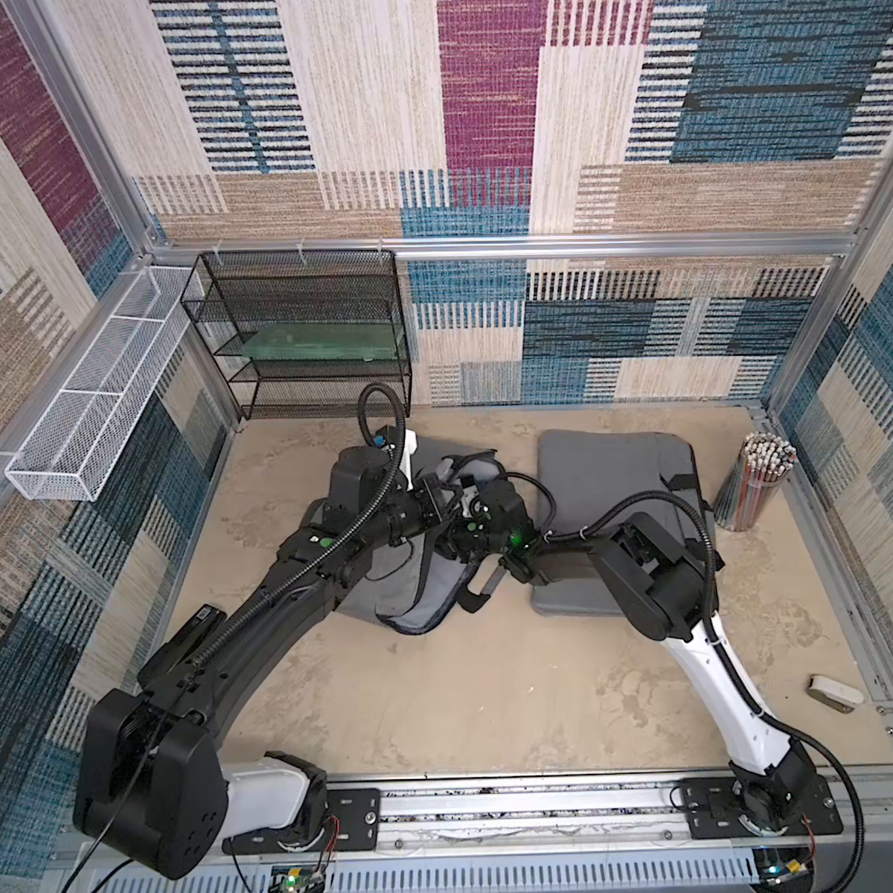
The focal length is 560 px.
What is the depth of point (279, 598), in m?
0.521
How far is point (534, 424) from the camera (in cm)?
121.3
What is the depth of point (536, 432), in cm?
119.1
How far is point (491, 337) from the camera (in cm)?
113.8
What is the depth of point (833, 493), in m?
1.088
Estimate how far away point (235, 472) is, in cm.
114.5
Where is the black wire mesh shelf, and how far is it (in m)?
(288, 328), 1.033 m
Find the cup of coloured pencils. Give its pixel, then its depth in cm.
(765, 460), 89.9 cm
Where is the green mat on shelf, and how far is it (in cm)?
(270, 341), 100.4 cm
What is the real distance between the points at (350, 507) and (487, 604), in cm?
40.9
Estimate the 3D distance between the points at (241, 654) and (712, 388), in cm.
110.3
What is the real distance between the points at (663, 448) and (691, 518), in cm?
54.5
